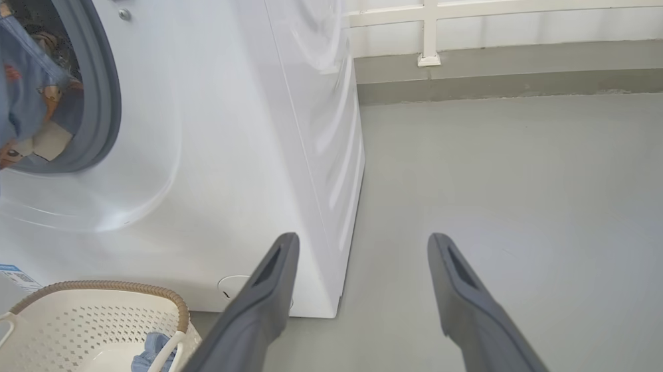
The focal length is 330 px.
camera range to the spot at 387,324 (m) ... 0.456
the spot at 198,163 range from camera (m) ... 0.302
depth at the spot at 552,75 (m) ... 0.829
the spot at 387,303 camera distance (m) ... 0.481
